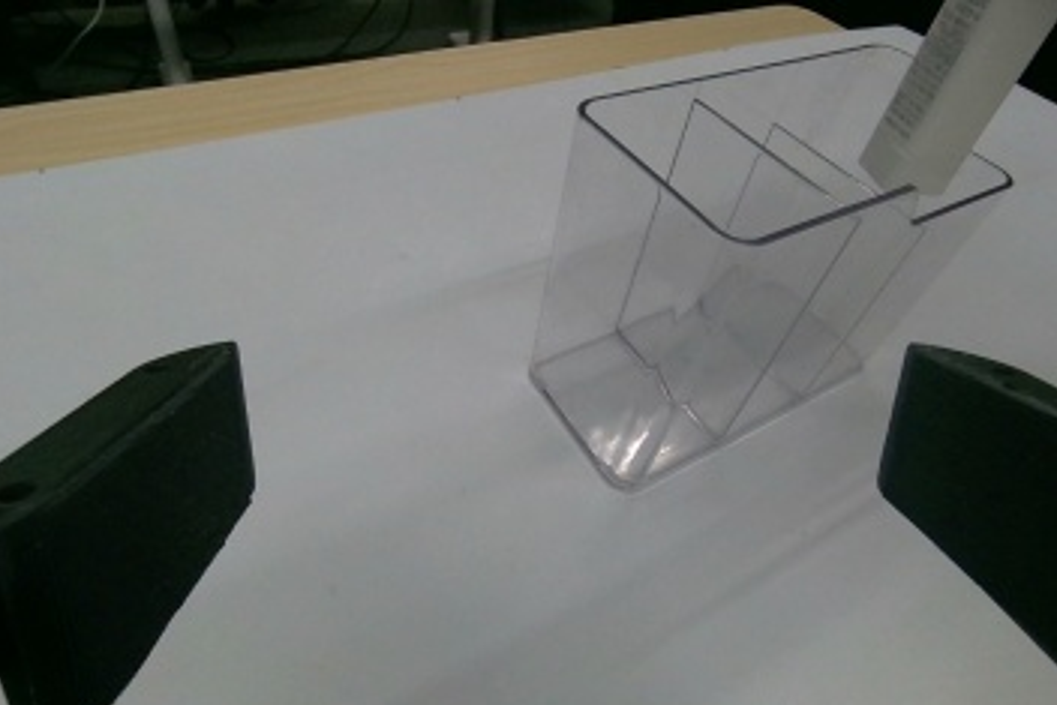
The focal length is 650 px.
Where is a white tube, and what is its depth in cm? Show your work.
Pixel: (983, 37)
Edge pixels: (917, 56), (995, 107)
Apparent size = √((995 − 917)² + (107 − 56)²) = 93 px
Actual size ≈ 2.4 cm
Distance = focal length × actual size ÷ apparent size = 650 × 2.4 ÷ 93 = 16.8 cm
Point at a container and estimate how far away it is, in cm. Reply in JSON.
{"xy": [746, 262], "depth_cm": 13.6}
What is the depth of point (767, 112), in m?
0.205
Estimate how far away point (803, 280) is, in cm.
15.7
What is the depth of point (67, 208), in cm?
26.7
